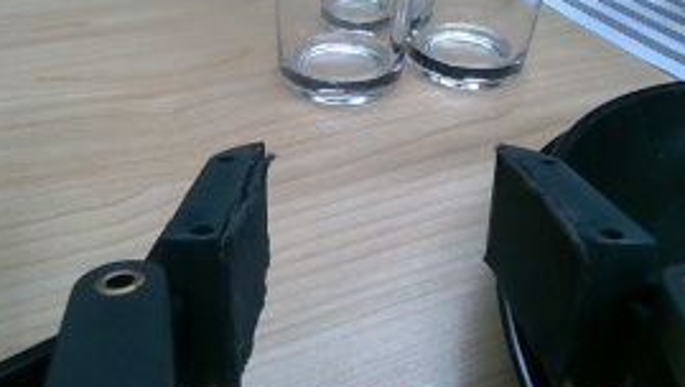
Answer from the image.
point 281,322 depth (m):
0.156
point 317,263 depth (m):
0.172
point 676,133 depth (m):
0.189
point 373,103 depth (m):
0.244
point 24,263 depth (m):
0.165
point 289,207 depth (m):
0.190
